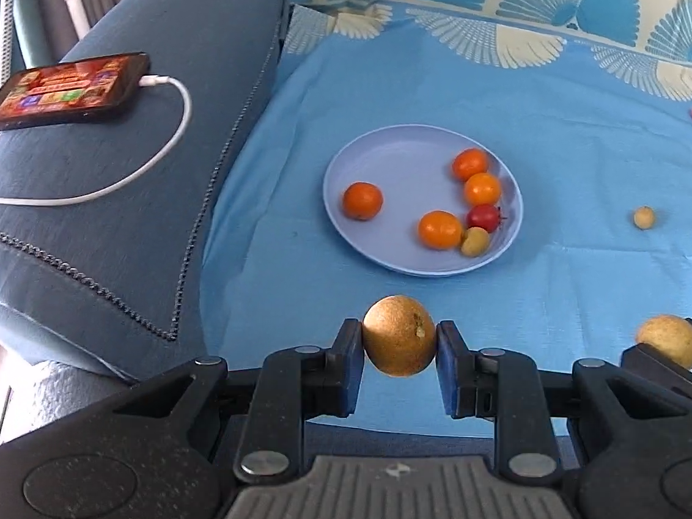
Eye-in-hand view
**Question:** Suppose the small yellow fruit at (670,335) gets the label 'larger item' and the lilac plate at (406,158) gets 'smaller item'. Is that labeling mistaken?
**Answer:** yes

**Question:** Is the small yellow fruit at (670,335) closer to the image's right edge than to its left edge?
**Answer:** yes

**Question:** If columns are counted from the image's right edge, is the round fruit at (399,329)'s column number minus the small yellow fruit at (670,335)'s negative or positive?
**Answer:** positive

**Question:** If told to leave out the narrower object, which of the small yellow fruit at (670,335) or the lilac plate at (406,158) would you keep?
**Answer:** the lilac plate

